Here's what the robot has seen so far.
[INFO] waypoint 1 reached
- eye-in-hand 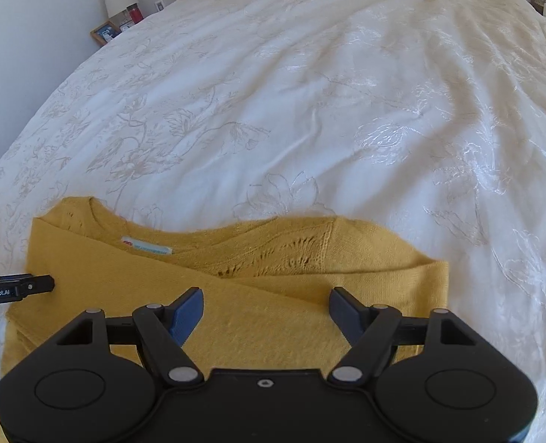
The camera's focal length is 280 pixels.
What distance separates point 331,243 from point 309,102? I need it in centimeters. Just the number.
16.1
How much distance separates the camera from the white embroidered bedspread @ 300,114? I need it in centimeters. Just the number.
24.9
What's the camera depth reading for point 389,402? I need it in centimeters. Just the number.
4.4
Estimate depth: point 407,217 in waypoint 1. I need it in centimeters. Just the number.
17.4
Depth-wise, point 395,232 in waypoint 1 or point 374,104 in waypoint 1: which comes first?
point 395,232 in waypoint 1
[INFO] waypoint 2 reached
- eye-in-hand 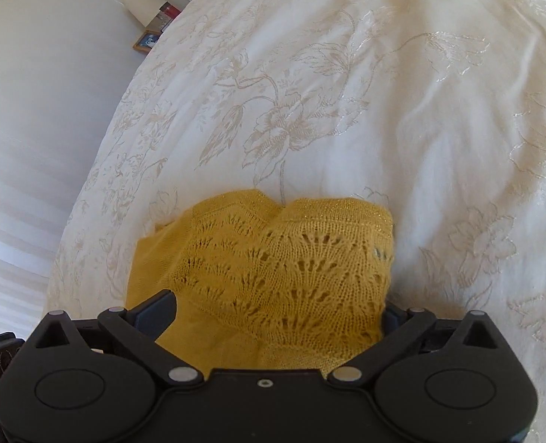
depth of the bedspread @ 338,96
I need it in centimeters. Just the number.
17.2
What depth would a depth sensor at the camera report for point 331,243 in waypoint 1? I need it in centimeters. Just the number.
16.2
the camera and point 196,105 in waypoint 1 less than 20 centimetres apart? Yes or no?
no
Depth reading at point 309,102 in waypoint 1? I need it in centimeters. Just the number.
25.6
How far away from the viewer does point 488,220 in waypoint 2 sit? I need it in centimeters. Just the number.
9.4
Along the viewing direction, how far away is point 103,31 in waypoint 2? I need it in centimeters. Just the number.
110.2
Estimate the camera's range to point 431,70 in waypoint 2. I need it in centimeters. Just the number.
13.0
